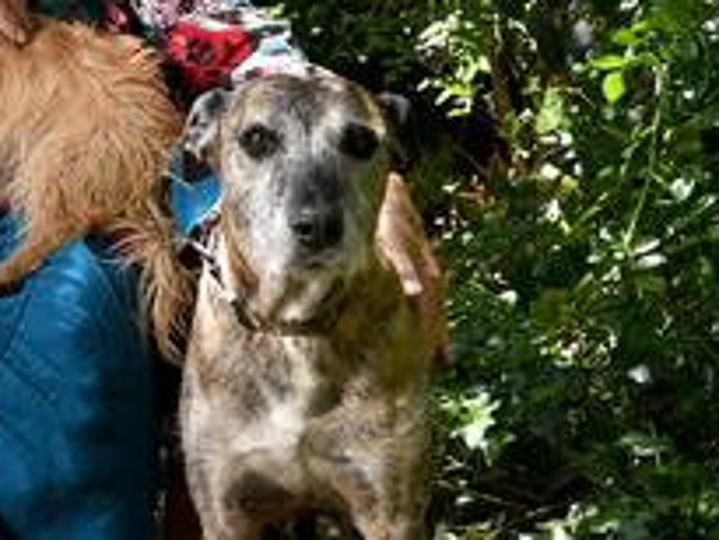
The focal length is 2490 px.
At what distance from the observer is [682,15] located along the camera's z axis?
12.3 feet

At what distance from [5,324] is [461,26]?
2.86 meters

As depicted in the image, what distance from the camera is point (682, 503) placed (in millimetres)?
3582

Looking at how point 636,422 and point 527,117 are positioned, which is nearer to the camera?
point 636,422

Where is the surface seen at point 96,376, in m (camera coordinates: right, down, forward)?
(-0.31, 0.13, 2.94)

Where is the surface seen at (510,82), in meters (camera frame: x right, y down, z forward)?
(0.37, -0.46, 6.23)

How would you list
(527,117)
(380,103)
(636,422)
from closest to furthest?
(380,103) → (636,422) → (527,117)

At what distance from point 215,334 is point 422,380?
248mm

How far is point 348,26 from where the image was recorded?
21.7ft

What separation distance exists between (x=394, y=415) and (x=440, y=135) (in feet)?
12.1

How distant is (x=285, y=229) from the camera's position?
2.73 m

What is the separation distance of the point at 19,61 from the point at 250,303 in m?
0.66

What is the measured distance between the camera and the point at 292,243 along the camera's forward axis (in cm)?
273

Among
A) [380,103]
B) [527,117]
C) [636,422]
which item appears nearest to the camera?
[380,103]

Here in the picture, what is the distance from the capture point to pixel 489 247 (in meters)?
4.53

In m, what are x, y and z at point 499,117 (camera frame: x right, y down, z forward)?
(0.33, -0.36, 5.93)

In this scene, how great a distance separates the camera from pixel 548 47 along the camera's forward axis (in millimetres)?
4500

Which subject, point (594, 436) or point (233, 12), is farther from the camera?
point (594, 436)

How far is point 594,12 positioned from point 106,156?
1.50 metres

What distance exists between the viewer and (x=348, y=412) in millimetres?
2894

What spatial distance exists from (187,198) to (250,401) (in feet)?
1.08

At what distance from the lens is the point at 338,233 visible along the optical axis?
108 inches
